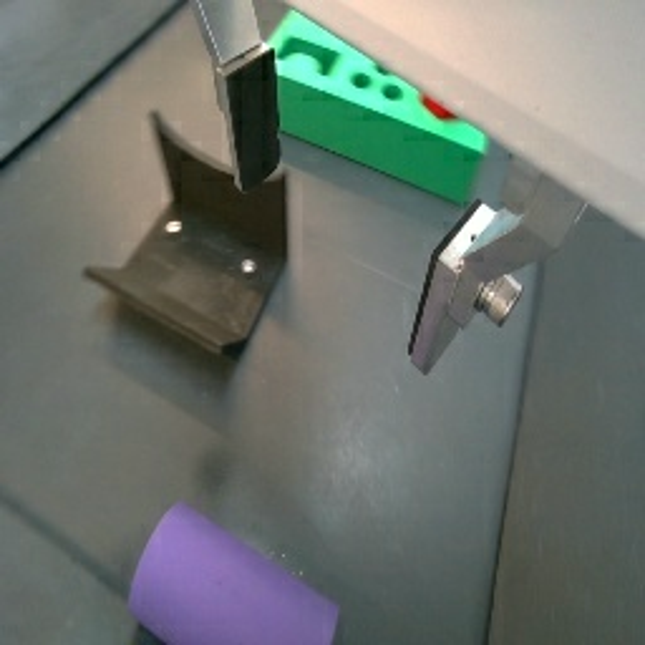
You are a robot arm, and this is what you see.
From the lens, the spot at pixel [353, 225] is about 37.0 cm away.
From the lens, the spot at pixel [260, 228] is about 33.1 cm away.
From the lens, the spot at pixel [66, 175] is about 38.1 cm away.
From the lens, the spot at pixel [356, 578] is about 24.3 cm away.
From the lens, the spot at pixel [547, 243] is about 9.0 cm away.
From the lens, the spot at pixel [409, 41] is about 7.5 cm away.
